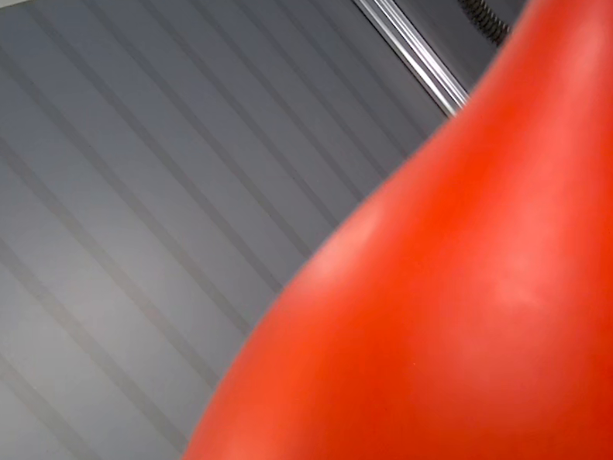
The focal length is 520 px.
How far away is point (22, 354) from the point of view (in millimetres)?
482

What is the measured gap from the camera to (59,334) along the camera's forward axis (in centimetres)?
49.8

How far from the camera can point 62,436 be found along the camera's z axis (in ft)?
1.52

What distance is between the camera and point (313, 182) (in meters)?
0.67

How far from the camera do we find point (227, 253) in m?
0.58

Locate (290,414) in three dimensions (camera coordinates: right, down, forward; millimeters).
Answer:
(-1, 18, 54)

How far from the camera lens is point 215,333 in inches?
21.33

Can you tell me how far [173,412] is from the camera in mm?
498

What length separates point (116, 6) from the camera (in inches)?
26.45

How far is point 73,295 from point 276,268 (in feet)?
0.63

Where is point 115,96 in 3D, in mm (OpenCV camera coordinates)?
(-188, -124, 620)

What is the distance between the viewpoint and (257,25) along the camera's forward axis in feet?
2.44

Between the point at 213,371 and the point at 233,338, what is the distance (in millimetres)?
37

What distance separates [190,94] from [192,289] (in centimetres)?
22.3

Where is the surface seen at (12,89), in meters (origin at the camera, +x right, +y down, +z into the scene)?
(-0.266, -0.117, 0.582)

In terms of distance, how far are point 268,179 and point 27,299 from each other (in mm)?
264

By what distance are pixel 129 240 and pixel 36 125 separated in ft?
0.43

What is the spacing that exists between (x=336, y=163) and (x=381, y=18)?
27.2 cm
